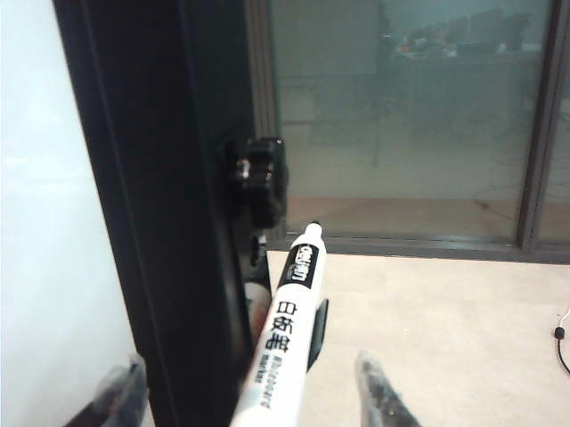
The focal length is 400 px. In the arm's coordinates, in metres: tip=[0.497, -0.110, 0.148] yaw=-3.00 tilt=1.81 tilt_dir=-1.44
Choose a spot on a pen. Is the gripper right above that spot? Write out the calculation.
Pen: at (289, 329)
Going straight down, the gripper lands at: (254, 399)
Offset right in the picture ≈ 0.008 m
Offset up in the picture ≈ 0.024 m
Picture right, in the arm's axes = (cos(yaw), sin(yaw)) = (cos(-3.00), sin(-3.00)) = (-0.990, -0.141)
Picture up, in the arm's axes = (-sin(yaw), cos(yaw)) = (0.141, -0.990)
Move = offset right · picture right + offset up · picture up = 0.008 · (-0.990, -0.141) + 0.024 · (0.141, -0.990) = (-0.005, -0.025) m
Goal = tip + move = (0.497, -0.110) + (-0.005, -0.025) = (0.492, -0.135) m
Length of the move = √((-0.005)² + (-0.025)²) = 0.025 m
Lined up (within 0.02 m)? 0.025 ≥ 0.02, so no
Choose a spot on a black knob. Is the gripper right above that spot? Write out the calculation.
Black knob: at (259, 173)
Going straight down, the gripper lands at: (254, 399)
Offset right in the picture ≈ 0.003 m
Offset up in the picture ≈ 0.018 m
Picture right, in the arm's axes = (cos(yaw), sin(yaw)) = (cos(-3.00), sin(-3.00)) = (-0.990, -0.141)
Picture up, in the arm's axes = (-sin(yaw), cos(yaw)) = (0.141, -0.990)
Move = offset right · picture right + offset up · picture up = 0.003 · (-0.990, -0.141) + 0.018 · (0.141, -0.990) = (0.000, -0.018) m
Goal = tip + move = (0.497, -0.110) + (0.000, -0.018) = (0.497, -0.128) m
Length of the move = √(0.000² + (-0.018)²) = 0.018 m
Lined up (within 0.02 m)? 0.018 < 0.02, so yes
